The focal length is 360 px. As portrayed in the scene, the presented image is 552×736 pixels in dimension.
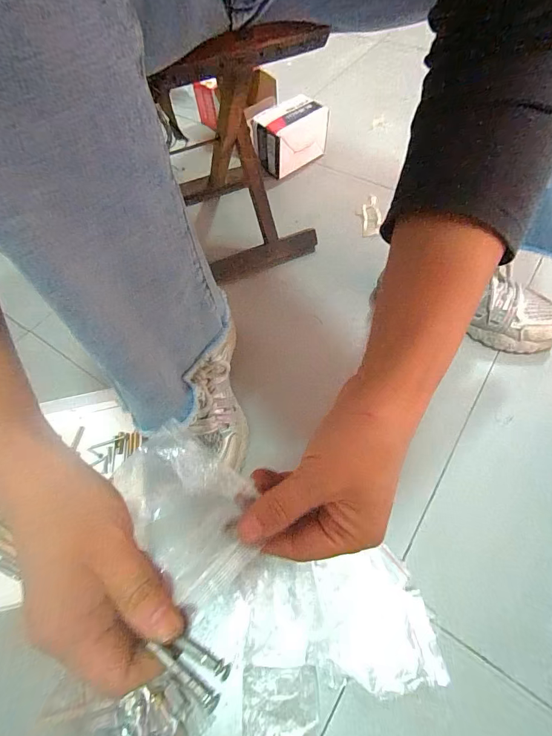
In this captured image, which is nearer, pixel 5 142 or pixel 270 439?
pixel 5 142

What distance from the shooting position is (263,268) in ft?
1.926

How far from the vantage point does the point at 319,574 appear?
1.168 feet

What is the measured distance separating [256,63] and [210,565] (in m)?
0.464

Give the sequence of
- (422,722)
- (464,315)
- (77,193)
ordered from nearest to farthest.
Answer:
(77,193), (464,315), (422,722)

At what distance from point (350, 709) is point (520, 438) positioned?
0.337 m

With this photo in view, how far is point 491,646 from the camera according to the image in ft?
1.112

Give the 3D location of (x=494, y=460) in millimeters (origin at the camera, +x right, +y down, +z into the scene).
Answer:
(256, 108, 424)

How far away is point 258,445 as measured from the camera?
0.470m

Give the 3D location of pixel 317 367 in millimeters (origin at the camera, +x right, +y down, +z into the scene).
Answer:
(60, -1, 526)

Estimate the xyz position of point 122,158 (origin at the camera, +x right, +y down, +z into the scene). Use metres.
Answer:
(-0.071, -0.097, 0.166)

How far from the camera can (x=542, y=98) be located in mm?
177

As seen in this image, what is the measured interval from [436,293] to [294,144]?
25.20 inches

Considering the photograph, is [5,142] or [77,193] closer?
[5,142]

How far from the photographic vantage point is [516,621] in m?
0.347

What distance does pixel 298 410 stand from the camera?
0.498 metres

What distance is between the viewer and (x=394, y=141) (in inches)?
29.98

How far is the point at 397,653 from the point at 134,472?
0.300 metres

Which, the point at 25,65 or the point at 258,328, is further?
the point at 258,328

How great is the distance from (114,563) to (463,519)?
1.222 ft

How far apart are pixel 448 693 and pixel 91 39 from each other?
50.5 cm

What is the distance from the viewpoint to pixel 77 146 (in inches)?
5.84

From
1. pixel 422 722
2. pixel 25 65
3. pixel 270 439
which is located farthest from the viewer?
pixel 270 439
